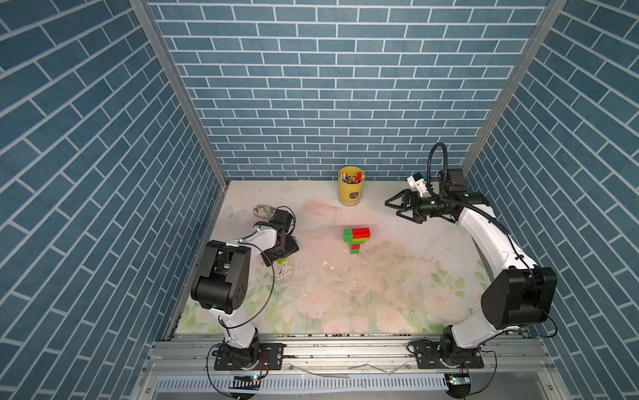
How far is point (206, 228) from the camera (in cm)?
111.6
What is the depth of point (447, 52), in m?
0.819
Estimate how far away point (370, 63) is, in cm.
83.9
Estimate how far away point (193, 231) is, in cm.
100.7
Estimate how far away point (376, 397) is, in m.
0.692
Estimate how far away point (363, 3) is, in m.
0.715
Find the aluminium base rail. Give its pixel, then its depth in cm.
(166, 355), 76.5 cm
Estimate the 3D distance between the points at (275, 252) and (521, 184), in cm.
88.3
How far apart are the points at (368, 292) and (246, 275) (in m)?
0.507
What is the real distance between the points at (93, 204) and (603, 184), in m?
1.226
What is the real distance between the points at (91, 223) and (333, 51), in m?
0.825
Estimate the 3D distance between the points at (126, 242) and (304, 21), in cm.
82.0
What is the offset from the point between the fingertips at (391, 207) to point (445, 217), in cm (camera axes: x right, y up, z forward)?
12.0, -2.6, -12.5
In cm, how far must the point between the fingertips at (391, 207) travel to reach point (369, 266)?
27.4
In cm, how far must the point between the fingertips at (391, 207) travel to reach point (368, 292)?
32.2
